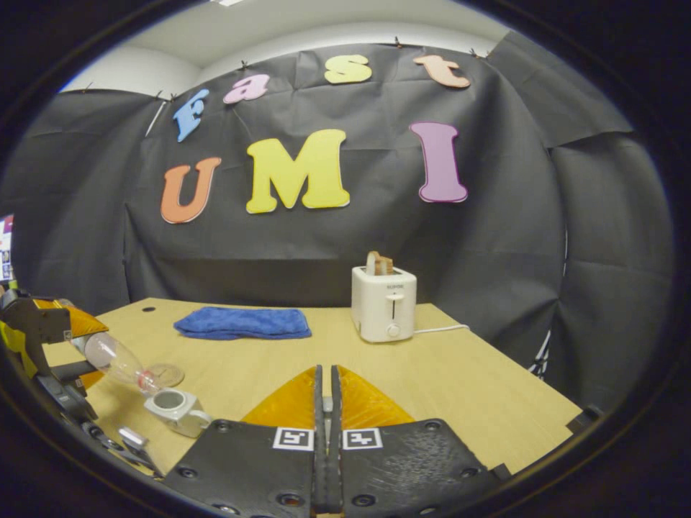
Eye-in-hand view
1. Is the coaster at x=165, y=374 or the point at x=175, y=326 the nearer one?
coaster at x=165, y=374
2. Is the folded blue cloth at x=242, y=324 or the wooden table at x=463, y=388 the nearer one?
wooden table
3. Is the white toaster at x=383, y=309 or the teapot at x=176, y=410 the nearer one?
teapot
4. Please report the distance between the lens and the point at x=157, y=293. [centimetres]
79.2
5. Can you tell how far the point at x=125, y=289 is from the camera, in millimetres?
731
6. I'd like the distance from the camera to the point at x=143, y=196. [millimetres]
723
